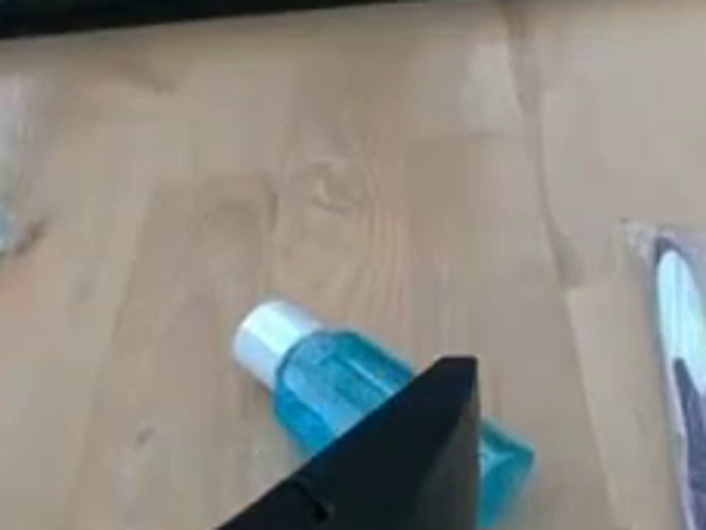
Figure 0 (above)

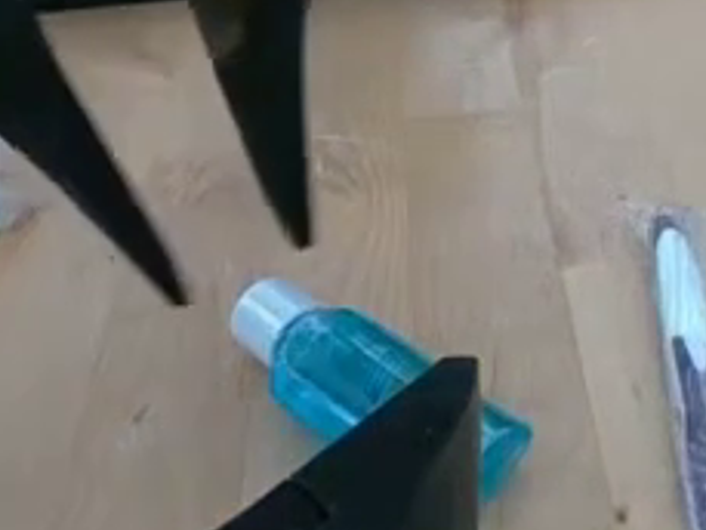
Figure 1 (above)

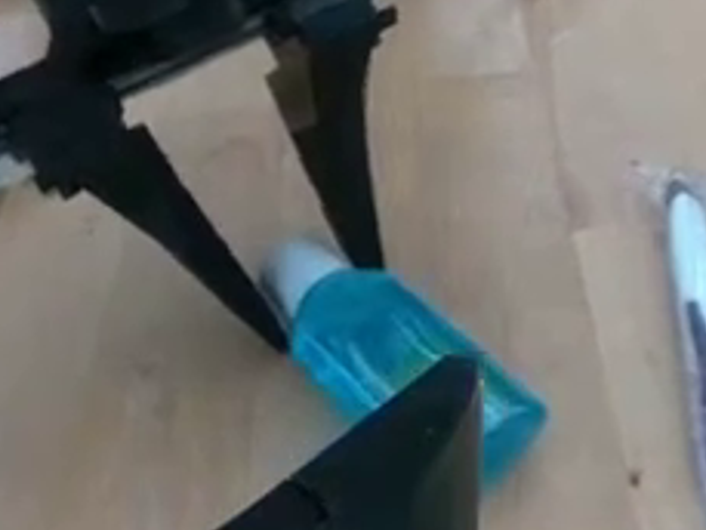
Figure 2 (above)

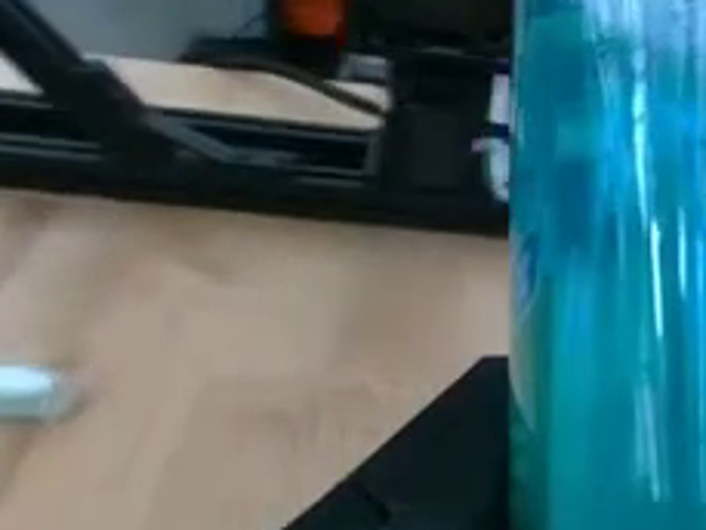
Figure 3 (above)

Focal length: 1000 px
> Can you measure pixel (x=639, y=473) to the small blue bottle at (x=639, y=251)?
approx 1.7 cm
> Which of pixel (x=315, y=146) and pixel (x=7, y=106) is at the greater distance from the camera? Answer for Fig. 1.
Pixel (x=315, y=146), I'd say.
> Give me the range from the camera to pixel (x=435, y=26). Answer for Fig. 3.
Around 45.3 cm.
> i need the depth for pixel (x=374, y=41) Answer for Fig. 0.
The depth is 44.7 cm.
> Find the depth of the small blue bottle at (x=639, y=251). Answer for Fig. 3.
It's 7.6 cm away.
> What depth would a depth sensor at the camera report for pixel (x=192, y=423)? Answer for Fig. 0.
Pixel (x=192, y=423) sits about 29.3 cm away.
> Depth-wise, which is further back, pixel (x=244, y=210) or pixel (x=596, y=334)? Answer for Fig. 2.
Pixel (x=244, y=210), I'd say.
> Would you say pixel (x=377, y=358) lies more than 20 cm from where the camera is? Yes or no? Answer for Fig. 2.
yes
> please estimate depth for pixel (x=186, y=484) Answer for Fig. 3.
It's roughly 34.7 cm from the lens.
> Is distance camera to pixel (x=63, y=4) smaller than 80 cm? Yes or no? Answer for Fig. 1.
yes
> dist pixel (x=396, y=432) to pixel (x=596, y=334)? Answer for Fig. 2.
Close to 19.8 cm.
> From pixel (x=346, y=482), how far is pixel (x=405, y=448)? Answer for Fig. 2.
Roughly 0.7 cm in a straight line.
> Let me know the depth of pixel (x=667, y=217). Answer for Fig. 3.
About 7.6 cm.
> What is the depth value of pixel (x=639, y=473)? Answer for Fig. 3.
7.2 cm, roughly.
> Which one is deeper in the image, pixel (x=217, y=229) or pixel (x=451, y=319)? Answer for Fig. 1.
Pixel (x=217, y=229) is farther.
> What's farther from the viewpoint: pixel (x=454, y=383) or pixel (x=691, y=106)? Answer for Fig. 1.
Pixel (x=691, y=106) lies farther out.
